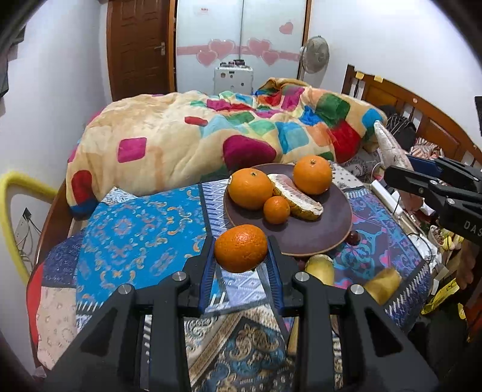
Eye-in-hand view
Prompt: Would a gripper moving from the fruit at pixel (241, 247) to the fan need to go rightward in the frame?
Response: yes

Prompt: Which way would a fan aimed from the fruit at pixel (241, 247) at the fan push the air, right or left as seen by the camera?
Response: right

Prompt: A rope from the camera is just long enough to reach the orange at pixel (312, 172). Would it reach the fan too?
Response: no

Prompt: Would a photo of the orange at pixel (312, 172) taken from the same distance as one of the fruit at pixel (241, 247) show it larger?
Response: yes

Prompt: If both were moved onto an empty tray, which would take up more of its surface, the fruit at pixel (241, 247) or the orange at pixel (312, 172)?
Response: the orange

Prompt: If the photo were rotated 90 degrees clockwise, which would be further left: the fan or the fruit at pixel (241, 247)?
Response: the fruit

